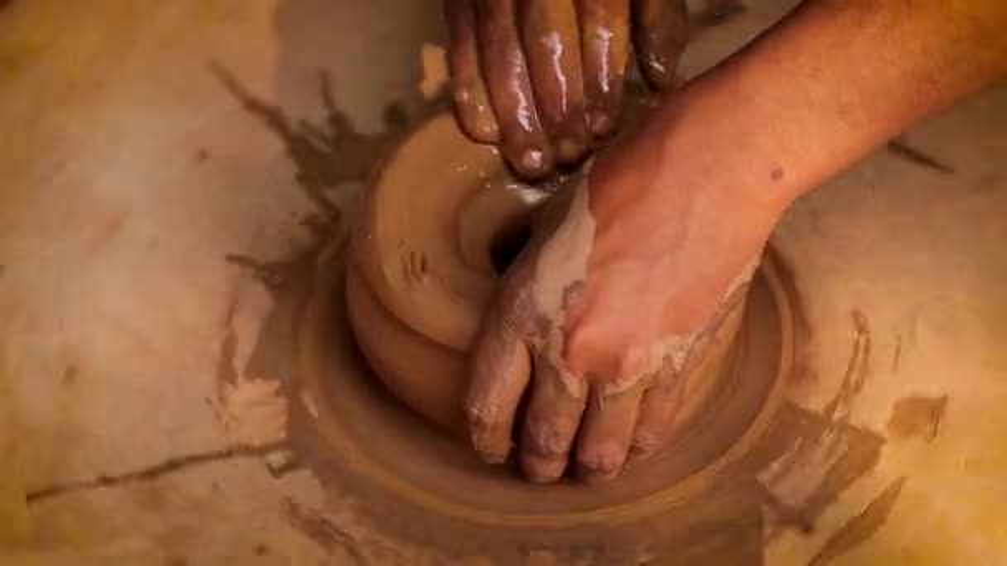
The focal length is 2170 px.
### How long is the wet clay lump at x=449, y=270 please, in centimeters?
Probably 20.0 cm.

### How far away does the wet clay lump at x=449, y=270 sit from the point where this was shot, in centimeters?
The depth is 109.2 cm.

